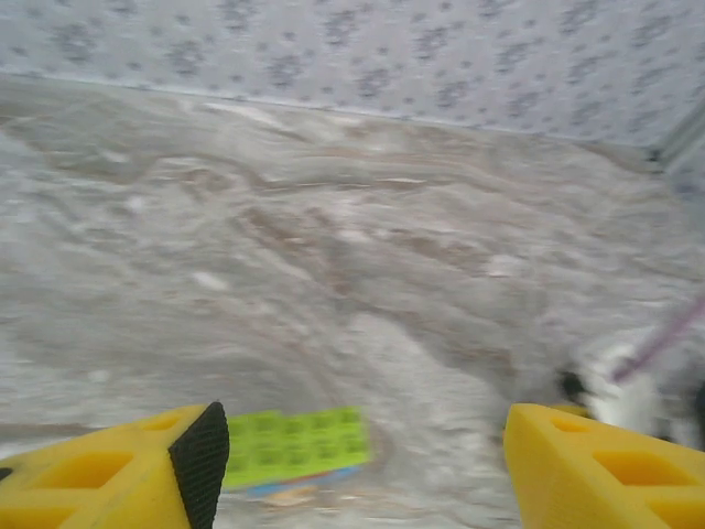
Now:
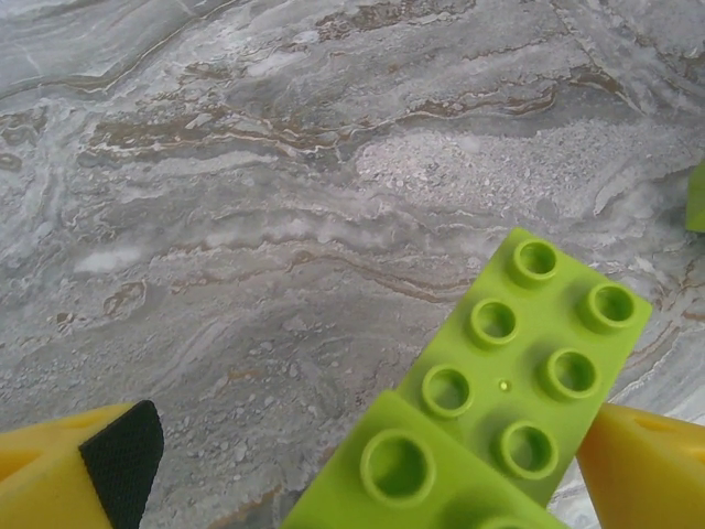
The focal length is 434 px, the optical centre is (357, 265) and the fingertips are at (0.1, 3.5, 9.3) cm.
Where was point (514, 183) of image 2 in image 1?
[419, 385]
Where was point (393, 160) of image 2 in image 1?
[374, 330]
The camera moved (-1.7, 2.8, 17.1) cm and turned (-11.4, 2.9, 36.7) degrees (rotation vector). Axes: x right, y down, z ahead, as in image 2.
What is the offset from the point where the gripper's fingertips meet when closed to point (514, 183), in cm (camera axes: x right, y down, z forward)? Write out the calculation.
Match in image 1: (419, 385)
Lens distortion: small
Without the rotation = (419, 385) rotated by (11.4, -2.9, -36.7) degrees = (428, 249)
Shift in x = 428 - 514 = -86 px
Pixels from centre = 428 - 357 = 71 px
Depth = (focal length * move right - pixels from centre * move ahead) / shift = (434 * (-1.7) - 71 * 17.1) / (-86) = (-737.8 - 1214.1) / (-86) = -1951.9 / (-86) = 22.7 cm
Right of the camera = (x - centre x) * depth / focal length = (514 - 357) * 22.7 / 434 = 8.2 cm
Down from the camera = (y - centre y) * depth / focal length = (183 - 265) * 22.7 / 434 = -4.3 cm
From the fingertips = (right, down, depth) - fingertips = (8.2, -4.3, 22.7) - (0.1, 3.5, 9.3) = (8.1, -7.8, 13.4) cm
Between the fingers? no
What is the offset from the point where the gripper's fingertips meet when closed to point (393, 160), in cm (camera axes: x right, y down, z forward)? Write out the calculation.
Match in image 1: (374, 330)
Lens distortion: small
Without the rotation = (374, 330) rotated by (11.4, -2.9, -36.7) degrees = (362, 233)
Shift in y = 233 - 160 = 73 px
Pixels from centre = 233 - 265 = -32 px
Depth = (focal length * move down - pixels from centre * move ahead) / shift = (434 * 2.8 - (-32) * 17.1) / 73 = (1215.2 - (-547.2)) / 73 = 1762.4 / 73 = 24.1 cm
Right of the camera = (x - centre x) * depth / focal length = (393 - 357) * 24.1 / 434 = 2.0 cm
Down from the camera = (y - centre y) * depth / focal length = (160 - 265) * 24.1 / 434 = -5.8 cm
From the fingertips = (right, down, depth) - fingertips = (2.0, -5.8, 24.1) - (0.1, 3.5, 9.3) = (1.9, -9.3, 14.8) cm
Between the fingers? no
